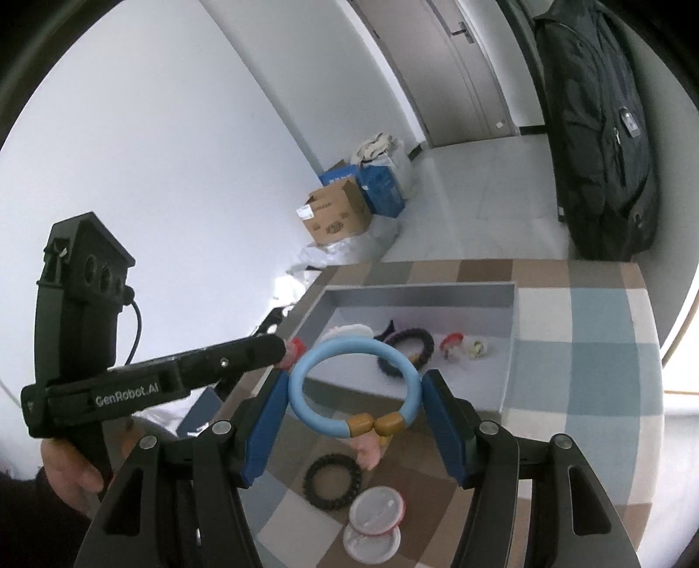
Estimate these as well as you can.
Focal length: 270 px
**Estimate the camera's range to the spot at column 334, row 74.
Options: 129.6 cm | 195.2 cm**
129.6 cm

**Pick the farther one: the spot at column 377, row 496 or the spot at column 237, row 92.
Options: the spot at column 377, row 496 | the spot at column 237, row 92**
the spot at column 237, row 92

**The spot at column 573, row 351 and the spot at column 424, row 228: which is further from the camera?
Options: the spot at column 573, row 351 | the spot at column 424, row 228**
the spot at column 424, row 228

